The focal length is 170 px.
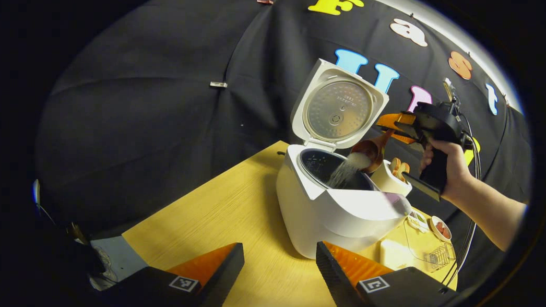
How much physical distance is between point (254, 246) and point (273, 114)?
2.407ft

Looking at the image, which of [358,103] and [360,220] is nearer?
[360,220]

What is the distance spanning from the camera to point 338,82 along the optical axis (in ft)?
1.169

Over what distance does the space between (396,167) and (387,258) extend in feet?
1.171

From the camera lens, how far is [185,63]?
55.7cm

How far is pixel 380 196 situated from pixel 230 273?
265 millimetres

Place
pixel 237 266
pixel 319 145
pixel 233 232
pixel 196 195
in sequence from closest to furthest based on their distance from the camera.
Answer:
pixel 237 266
pixel 233 232
pixel 196 195
pixel 319 145

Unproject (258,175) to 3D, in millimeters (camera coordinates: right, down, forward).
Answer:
(-47, 79, 537)

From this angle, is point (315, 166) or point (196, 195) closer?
point (196, 195)

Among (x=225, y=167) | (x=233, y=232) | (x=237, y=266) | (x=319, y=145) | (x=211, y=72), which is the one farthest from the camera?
(x=225, y=167)

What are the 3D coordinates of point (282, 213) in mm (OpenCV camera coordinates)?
(21, 161, 370)

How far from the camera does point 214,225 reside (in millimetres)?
309

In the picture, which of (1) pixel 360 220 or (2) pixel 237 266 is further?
(1) pixel 360 220

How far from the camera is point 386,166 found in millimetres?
529

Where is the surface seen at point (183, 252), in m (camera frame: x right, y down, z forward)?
(-0.169, 0.200, 0.221)

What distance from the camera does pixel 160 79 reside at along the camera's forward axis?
502 mm

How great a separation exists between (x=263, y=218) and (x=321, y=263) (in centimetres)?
27.4

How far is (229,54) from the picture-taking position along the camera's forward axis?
2.402ft

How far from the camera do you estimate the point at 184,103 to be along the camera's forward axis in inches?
26.98

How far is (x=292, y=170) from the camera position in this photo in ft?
1.161

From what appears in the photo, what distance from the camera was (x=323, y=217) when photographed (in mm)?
225

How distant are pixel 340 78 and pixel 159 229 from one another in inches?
21.88

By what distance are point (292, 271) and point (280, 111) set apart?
78.1cm
